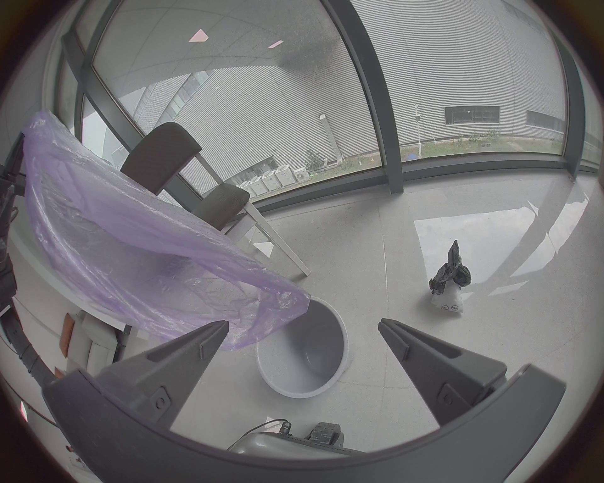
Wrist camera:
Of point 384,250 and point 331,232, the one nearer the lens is point 384,250.
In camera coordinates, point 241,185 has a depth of 1.124m.
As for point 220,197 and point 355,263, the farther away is point 355,263.
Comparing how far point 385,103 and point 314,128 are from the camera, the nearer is point 385,103.
